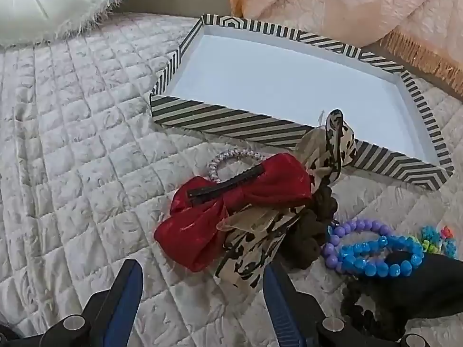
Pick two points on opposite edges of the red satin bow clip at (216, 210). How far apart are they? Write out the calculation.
Real span: about 10.7 cm
Edge pixels: (161, 246), (297, 160)
Apparent span = sqrt((297 - 161)^2 + (246 - 160)^2) = 161 px
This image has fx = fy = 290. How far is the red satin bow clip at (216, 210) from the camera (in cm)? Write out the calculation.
Distance from the camera = focal length * real span / apparent span = 290 * 10.7 / 161 = 19.3 cm
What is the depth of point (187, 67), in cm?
34.4
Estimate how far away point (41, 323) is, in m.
0.175
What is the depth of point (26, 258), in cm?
19.7
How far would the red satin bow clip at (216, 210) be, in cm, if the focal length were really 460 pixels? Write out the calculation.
Distance from the camera = focal length * real span / apparent span = 460 * 10.7 / 161 = 30.6 cm
